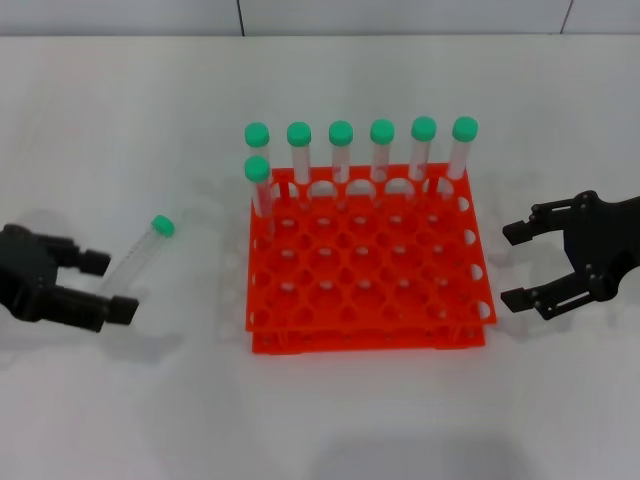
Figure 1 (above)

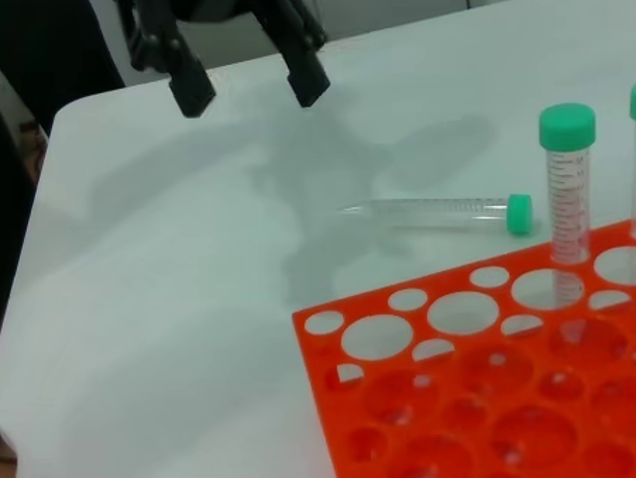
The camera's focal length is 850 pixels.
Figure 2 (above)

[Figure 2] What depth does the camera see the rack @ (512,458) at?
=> Looks like 29.3 centimeters.
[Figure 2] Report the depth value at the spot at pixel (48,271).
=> Maybe 54.4 centimeters.
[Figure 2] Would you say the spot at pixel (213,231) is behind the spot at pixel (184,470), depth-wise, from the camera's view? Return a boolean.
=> True
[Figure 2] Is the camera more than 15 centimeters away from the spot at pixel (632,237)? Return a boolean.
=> True
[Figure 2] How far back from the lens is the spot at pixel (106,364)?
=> 45.8 centimeters, roughly.
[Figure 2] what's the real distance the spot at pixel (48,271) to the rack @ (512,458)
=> Around 34.7 centimeters, point to point.
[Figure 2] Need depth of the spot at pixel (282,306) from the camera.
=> Approximately 47.4 centimeters.
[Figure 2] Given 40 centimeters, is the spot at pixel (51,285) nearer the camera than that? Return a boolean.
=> False
